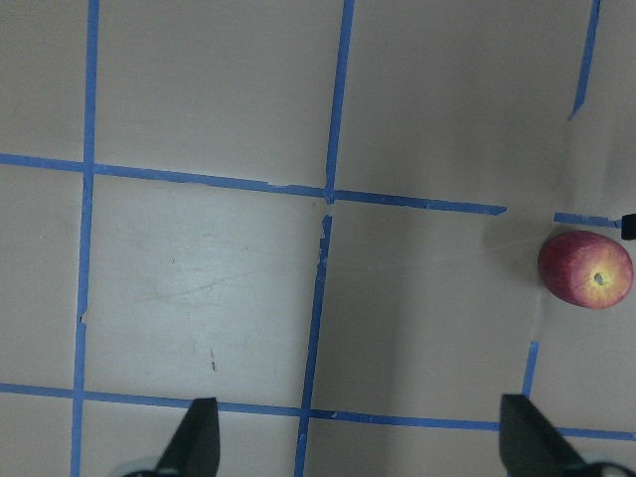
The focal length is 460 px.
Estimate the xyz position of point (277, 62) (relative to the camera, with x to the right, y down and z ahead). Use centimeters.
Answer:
(-4.1, -17.3, 44.6)

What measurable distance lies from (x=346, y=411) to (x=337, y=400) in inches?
0.63

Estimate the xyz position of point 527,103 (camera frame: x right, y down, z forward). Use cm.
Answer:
(20.7, -13.7, 46.3)

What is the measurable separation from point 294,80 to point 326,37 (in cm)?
5.1

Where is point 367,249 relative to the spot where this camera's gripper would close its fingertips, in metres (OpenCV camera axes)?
(0.036, -0.048, 0.316)

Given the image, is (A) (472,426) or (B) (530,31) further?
(A) (472,426)

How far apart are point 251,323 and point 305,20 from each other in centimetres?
30.6

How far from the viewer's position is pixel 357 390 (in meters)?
0.498

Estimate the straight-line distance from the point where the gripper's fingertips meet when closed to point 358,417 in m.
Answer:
0.368

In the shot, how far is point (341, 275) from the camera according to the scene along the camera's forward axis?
0.479 m

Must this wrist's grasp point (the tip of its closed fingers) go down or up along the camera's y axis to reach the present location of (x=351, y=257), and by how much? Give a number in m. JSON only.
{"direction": "up", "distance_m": 0.039}

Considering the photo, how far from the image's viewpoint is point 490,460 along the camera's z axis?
51.7 cm

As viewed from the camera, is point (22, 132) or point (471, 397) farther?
point (471, 397)

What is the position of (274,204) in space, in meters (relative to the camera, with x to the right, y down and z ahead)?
(-0.046, -0.037, 0.466)

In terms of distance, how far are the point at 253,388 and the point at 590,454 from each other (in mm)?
389

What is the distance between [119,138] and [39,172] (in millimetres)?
86

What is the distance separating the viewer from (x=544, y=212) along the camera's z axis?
47.9 cm

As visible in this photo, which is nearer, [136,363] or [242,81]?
[242,81]

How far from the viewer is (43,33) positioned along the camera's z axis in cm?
43.3

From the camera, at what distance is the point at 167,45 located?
439mm

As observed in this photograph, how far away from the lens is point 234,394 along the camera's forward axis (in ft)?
1.614

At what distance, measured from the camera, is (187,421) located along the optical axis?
12.8 cm

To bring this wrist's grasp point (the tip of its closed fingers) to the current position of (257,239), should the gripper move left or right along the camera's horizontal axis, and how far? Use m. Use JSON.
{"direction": "left", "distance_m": 0.076}

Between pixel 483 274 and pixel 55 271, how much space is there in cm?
44.0

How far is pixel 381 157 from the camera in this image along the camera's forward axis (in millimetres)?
464
